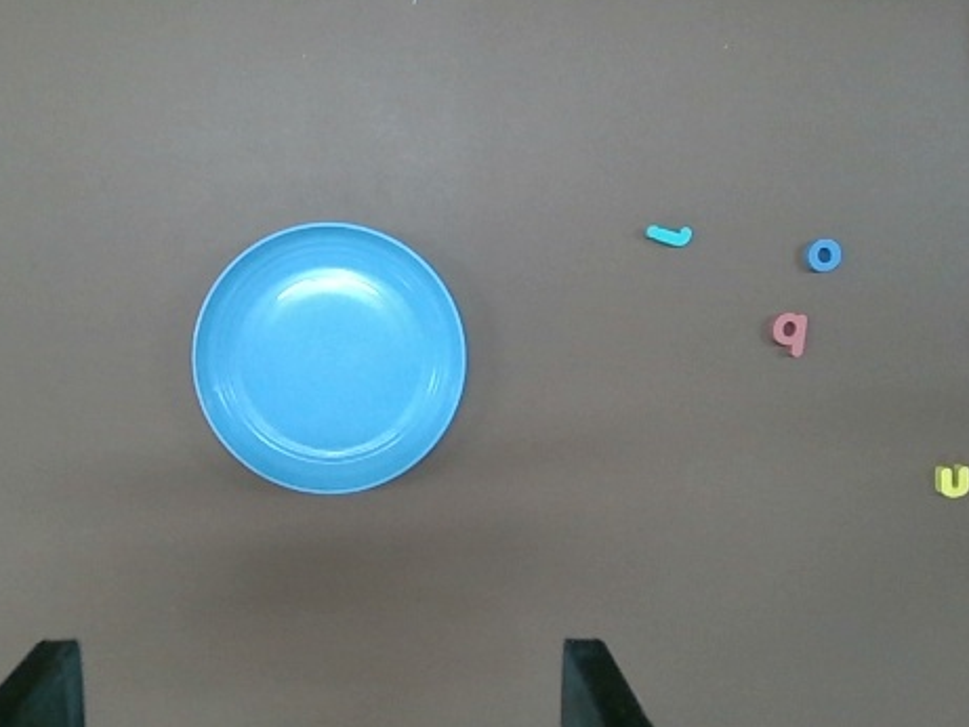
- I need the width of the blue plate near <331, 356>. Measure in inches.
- I'd say 7.8 inches.
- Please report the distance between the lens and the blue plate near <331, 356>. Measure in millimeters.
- The blue plate near <331, 356> sits about 607 millimeters away.
